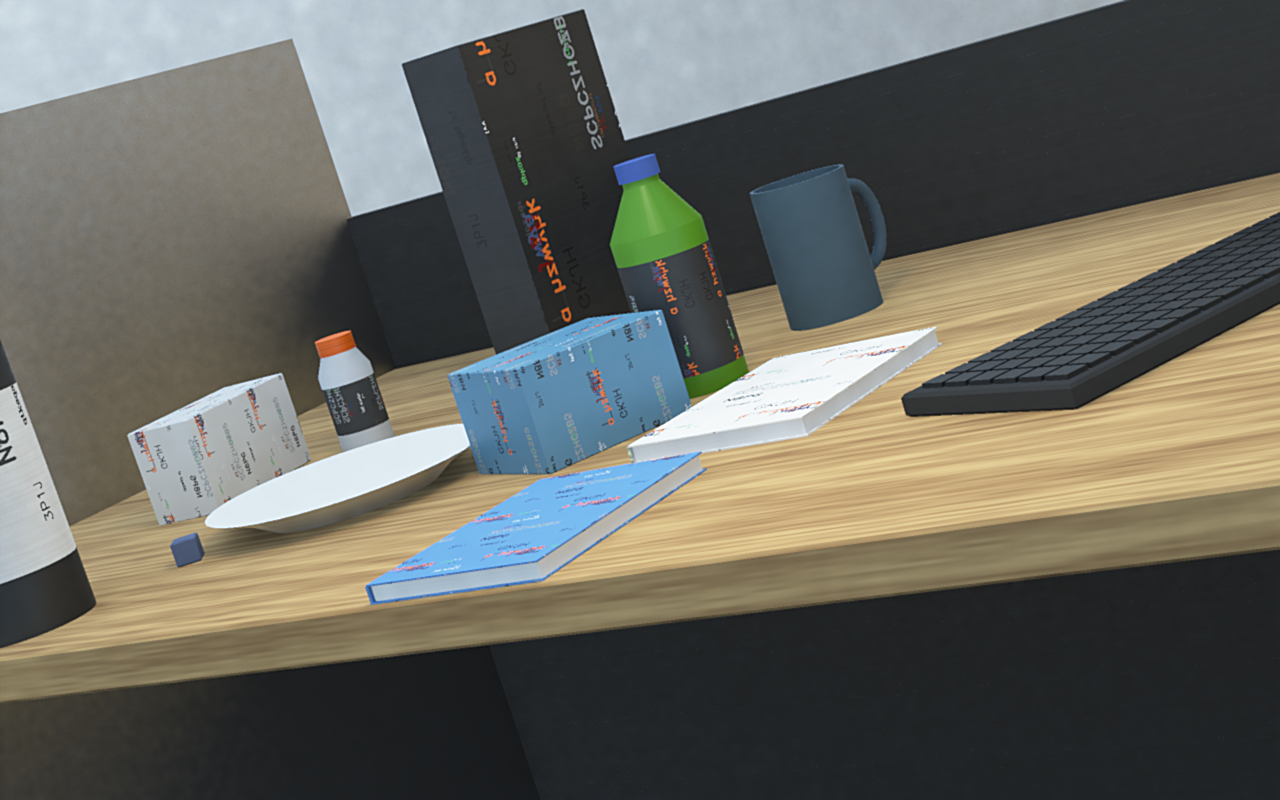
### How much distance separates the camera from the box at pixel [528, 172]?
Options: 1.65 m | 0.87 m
1.65 m

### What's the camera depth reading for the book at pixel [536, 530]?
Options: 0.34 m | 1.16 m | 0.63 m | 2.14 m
1.16 m

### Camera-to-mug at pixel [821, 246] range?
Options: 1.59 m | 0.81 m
1.59 m

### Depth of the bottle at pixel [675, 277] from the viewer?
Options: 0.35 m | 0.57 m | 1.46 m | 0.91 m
1.46 m

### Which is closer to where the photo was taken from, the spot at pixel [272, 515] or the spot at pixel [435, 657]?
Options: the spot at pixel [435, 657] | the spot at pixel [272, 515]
the spot at pixel [272, 515]

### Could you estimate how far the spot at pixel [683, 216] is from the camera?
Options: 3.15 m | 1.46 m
1.46 m

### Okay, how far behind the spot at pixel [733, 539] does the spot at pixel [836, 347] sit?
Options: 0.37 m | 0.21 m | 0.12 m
0.37 m

